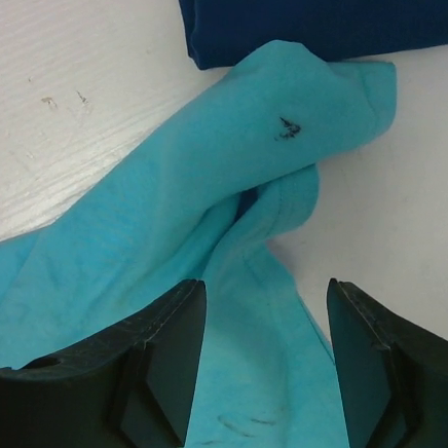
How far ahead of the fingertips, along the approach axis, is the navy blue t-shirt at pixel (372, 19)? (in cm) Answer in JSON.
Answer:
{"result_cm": 11.3}
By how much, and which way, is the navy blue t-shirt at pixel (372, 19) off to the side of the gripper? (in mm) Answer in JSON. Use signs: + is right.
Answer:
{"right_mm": 52}
